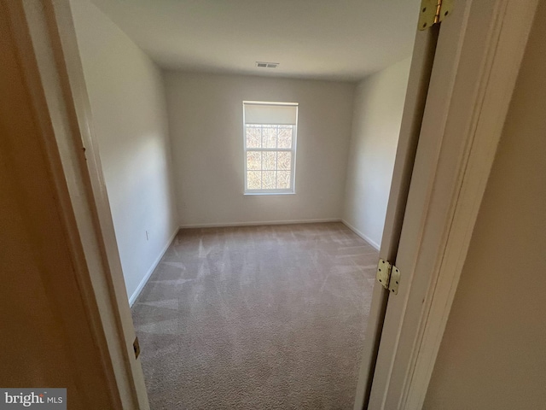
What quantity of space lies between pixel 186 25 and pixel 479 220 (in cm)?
247

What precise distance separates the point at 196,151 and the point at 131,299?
2.33 meters

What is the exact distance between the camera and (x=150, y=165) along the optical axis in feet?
8.83

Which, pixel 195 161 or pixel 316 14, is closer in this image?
pixel 316 14

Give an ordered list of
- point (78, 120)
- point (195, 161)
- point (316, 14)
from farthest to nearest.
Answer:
point (195, 161) → point (316, 14) → point (78, 120)

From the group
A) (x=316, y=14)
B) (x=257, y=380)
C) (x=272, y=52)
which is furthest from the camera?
(x=272, y=52)

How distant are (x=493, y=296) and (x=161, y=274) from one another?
2844 millimetres

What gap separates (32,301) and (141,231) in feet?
6.93

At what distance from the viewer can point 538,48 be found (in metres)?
0.44

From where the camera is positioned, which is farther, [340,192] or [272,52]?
[340,192]

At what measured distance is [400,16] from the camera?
1732 mm

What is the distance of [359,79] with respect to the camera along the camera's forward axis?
3.55 m

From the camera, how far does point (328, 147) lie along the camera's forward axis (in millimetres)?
3971

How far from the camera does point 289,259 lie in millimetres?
2979

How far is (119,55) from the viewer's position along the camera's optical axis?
2.00m

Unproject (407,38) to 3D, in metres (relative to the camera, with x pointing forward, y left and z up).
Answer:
(2.12, -1.29, 1.60)

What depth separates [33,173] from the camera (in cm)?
41

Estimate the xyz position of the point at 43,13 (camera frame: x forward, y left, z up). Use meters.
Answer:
(0.37, 0.38, 0.32)

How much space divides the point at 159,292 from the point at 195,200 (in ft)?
6.01

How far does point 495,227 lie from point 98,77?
241cm

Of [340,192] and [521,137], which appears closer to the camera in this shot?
[521,137]

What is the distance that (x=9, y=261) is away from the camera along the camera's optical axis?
45cm

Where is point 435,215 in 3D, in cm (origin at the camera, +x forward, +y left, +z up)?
(54, -40, -3)
